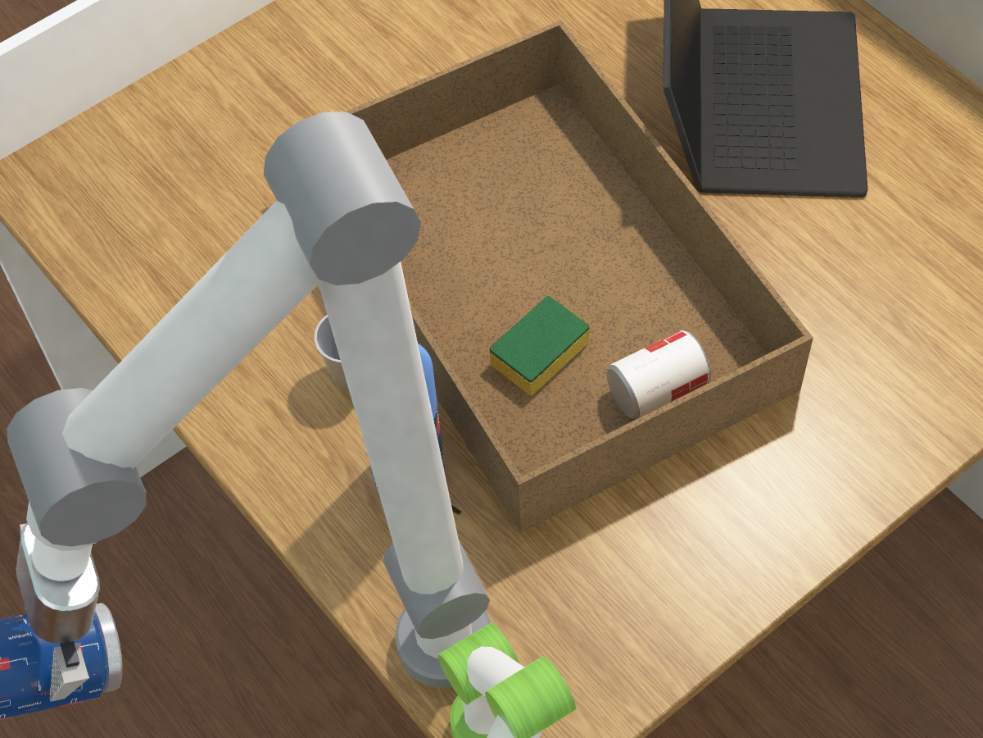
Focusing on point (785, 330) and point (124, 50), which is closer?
point (785, 330)

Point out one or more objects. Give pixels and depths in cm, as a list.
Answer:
- can [659,374]: 196.3 cm
- sponge [539,345]: 202.9 cm

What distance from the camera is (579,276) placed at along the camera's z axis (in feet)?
6.99

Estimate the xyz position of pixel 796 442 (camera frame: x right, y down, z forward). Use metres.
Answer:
(0.374, 0.090, 1.990)

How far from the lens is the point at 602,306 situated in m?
2.10

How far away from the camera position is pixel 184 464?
3063 mm

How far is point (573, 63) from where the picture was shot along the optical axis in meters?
2.23

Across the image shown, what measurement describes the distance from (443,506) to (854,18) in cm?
118.0

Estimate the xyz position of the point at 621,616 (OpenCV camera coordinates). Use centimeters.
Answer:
(15.0, 28.5, 187.5)

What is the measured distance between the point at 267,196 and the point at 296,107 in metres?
0.16

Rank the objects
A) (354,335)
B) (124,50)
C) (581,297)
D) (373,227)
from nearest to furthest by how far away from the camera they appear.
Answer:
(373,227), (354,335), (581,297), (124,50)

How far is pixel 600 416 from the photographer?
79.37 inches

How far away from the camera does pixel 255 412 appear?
2.04m

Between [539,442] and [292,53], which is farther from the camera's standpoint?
[292,53]

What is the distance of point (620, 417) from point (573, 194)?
356mm

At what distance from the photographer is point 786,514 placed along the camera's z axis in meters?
1.94

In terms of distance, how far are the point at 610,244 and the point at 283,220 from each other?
1.06 m

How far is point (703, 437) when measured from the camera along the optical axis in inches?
78.34
